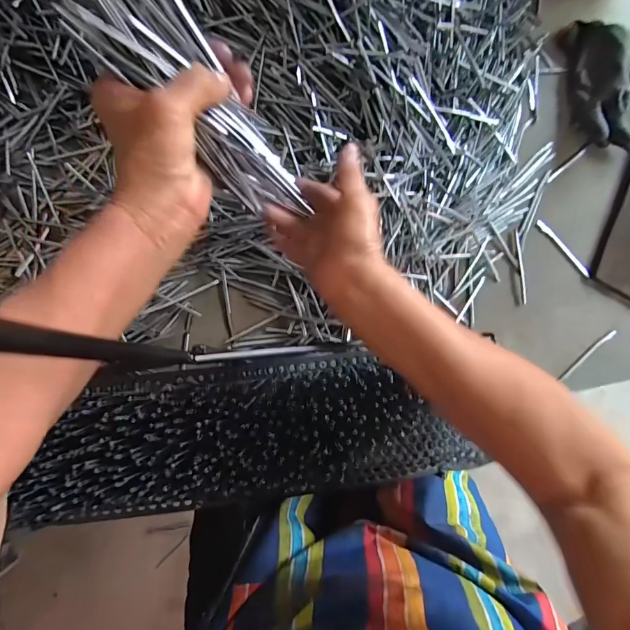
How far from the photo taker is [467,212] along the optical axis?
521 millimetres

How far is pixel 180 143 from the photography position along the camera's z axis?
250mm

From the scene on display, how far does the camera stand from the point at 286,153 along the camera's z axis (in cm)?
49.4

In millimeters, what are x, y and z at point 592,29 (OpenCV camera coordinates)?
(388, -400, 546)

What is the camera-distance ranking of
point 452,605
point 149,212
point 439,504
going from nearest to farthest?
point 149,212 < point 452,605 < point 439,504

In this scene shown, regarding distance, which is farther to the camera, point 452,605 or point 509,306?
point 509,306

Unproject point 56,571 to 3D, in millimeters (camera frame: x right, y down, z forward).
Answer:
(-586, 580, 890)

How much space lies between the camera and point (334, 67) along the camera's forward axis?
498mm

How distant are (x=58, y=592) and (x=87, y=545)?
0.355 feet

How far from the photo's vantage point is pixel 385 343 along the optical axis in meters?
0.310

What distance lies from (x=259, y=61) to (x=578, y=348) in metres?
0.559

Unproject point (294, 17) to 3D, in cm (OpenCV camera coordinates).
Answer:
(-2.5, -36.8, 48.8)

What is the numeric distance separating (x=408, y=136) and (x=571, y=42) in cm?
31.0

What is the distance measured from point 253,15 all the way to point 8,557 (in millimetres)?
1164

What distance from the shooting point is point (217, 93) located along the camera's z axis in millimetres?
260

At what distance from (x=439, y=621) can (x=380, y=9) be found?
2.107ft

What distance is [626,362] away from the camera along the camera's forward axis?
519 millimetres

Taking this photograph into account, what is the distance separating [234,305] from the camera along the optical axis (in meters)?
0.515

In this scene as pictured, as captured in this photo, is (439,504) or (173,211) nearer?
(173,211)

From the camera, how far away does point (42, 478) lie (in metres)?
0.365

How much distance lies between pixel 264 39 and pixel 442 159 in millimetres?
275

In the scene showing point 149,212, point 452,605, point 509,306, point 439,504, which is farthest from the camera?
point 509,306

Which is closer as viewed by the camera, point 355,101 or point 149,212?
point 149,212
